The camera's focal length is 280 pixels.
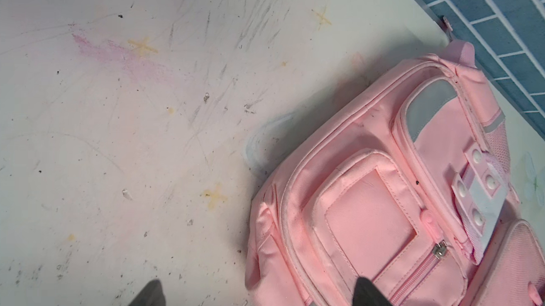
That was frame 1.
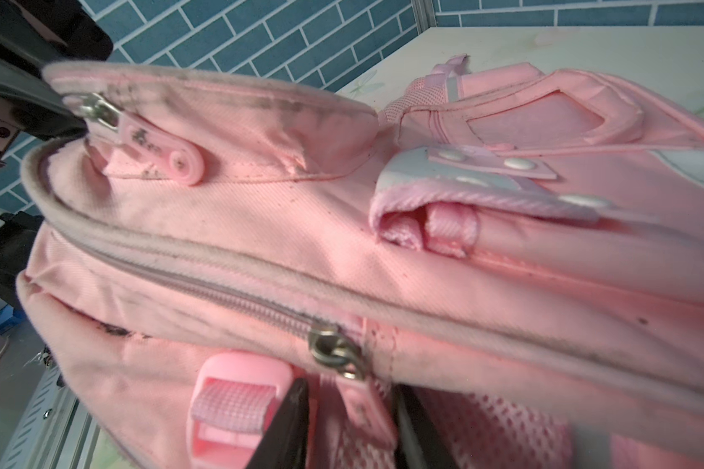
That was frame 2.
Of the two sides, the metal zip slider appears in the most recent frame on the left.
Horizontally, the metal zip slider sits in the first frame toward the right.
